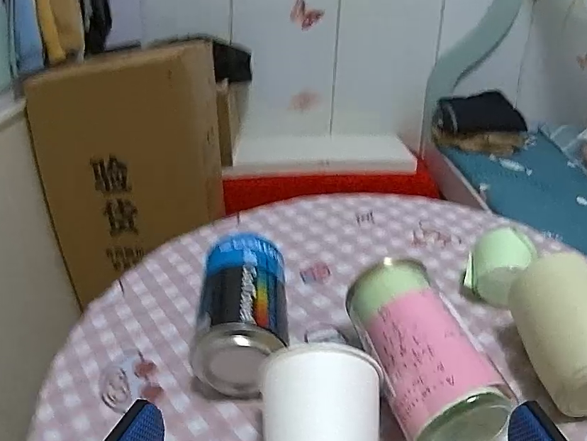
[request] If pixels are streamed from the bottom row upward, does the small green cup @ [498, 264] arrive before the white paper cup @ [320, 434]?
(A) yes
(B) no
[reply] B
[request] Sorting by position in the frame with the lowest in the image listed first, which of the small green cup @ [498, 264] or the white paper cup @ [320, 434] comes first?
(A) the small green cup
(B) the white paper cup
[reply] B
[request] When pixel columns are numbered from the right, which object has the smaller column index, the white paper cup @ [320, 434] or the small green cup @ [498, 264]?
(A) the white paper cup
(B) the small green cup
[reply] B
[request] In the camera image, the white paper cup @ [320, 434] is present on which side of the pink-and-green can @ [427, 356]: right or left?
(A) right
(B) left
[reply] B
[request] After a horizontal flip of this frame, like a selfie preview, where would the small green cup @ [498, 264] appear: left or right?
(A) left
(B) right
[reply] A
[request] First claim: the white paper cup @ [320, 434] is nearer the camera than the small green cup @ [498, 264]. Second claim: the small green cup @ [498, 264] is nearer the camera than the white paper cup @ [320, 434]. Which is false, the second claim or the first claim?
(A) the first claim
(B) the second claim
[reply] B
